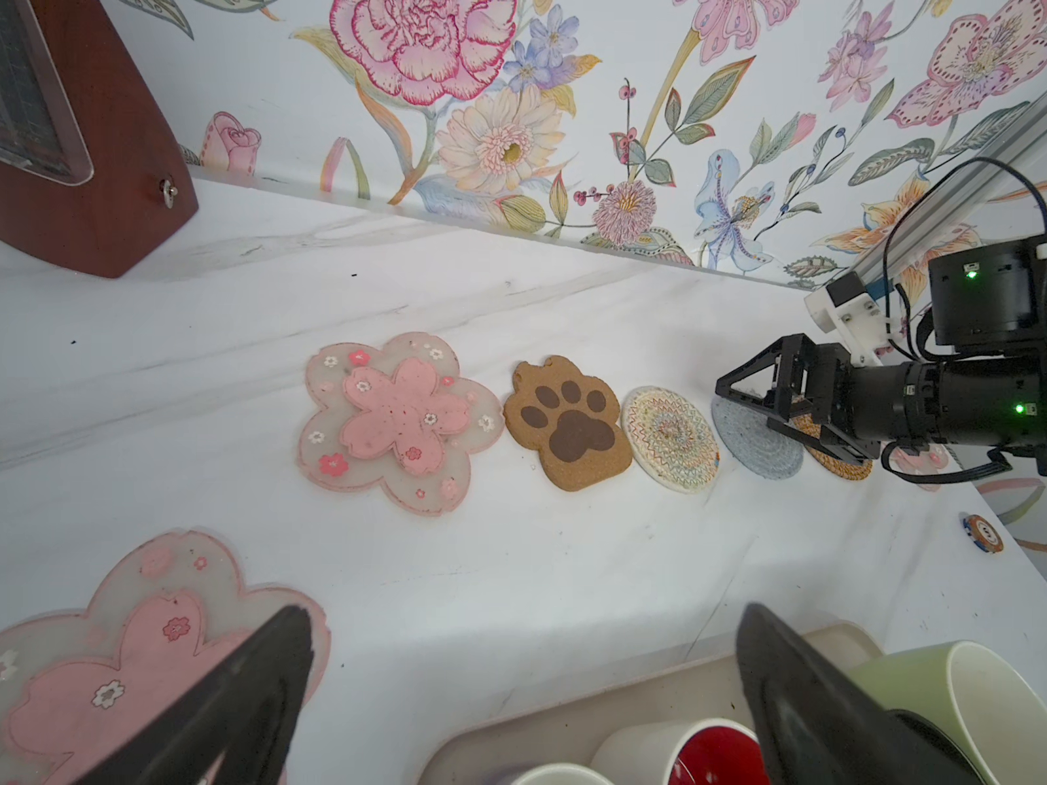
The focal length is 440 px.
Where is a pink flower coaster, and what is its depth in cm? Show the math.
Location: (397, 429)
Edge pixels: (309, 392), (493, 443)
Span in the image = √((493 - 309)² + (443 - 392)²) = 191 px
Real span ≈ 14.1 cm
Distance = focal length · real span / span in the image = 440 · 14.1 / 191 = 32.5 cm
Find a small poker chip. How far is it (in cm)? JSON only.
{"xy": [982, 532], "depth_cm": 50.0}
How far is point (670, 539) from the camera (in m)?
0.362
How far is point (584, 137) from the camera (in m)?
0.507
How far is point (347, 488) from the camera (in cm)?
29.2
